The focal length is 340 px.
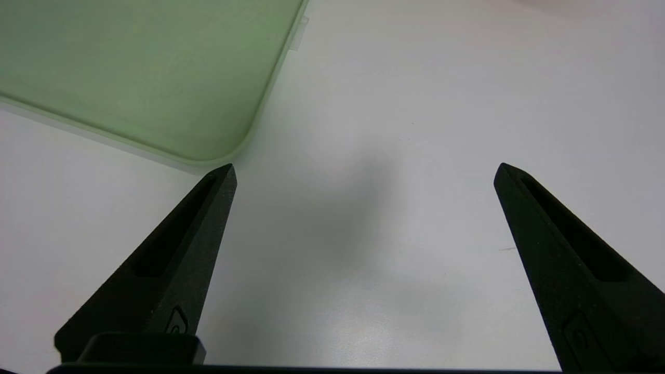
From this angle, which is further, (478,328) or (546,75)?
(546,75)

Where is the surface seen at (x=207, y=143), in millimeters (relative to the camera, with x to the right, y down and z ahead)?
(-87, -31, 229)

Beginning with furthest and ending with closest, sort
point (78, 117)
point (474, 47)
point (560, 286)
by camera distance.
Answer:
point (474, 47) > point (78, 117) > point (560, 286)

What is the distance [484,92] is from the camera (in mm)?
265

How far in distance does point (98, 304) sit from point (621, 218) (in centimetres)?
32.7

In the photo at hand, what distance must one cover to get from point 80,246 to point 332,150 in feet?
0.562

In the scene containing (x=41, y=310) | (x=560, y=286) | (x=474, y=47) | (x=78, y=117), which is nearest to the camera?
(x=560, y=286)

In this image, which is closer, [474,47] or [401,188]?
[401,188]

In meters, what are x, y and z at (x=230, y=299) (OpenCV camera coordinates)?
(-0.066, 0.069, 0.211)

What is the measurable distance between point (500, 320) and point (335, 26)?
0.245 m

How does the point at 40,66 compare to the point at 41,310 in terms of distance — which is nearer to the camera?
the point at 41,310

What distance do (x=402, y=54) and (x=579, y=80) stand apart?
15.2cm

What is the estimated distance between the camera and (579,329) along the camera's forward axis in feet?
0.236

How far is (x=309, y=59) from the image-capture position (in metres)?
0.253

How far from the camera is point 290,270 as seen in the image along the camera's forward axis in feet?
0.719

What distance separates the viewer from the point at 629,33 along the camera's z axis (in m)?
0.296

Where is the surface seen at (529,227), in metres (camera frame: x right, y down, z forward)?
(0.054, 0.011, 0.093)

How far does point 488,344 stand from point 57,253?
281 millimetres

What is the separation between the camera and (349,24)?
263 millimetres

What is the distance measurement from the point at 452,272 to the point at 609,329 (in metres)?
0.173

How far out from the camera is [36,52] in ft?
0.745

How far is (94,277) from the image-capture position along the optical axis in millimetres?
204

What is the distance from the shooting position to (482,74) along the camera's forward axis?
26.8 cm
